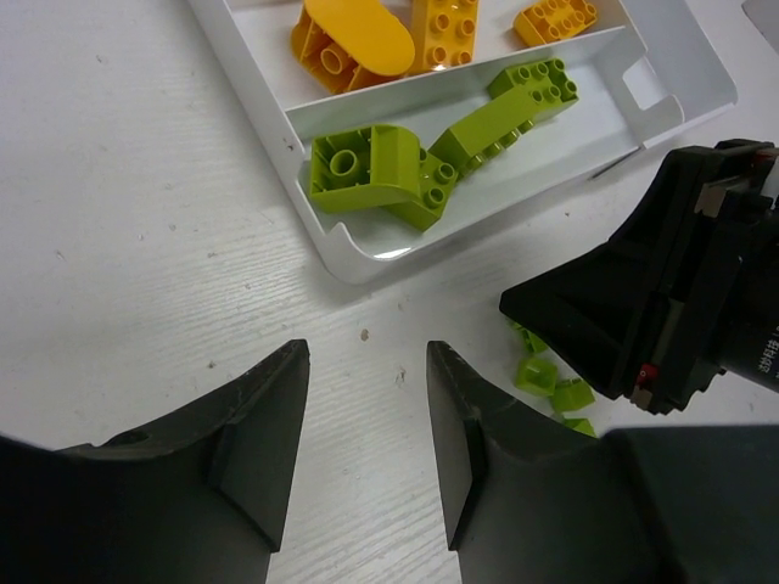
To approach the tray at (648, 72), should a gripper at the image's centre head left or right in the picture?
Answer:
right
Swinging the camera right or left would put the tray at (648, 72) farther from the centre of view. Which is it?
Answer:
left
